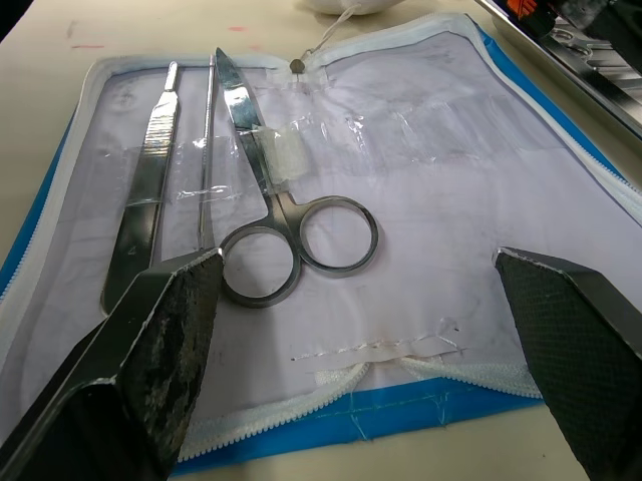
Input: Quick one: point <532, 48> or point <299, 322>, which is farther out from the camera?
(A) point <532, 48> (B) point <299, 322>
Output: (A) point <532, 48>
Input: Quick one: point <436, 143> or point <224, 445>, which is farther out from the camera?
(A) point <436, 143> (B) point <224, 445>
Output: (A) point <436, 143>
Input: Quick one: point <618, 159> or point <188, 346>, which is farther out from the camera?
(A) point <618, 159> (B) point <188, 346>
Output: (A) point <618, 159>
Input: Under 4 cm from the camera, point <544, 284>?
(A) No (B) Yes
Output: (A) No
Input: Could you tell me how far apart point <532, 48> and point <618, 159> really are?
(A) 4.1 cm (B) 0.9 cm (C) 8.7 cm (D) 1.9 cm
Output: (C) 8.7 cm
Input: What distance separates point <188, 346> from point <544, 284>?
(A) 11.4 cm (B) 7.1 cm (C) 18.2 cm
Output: (B) 7.1 cm
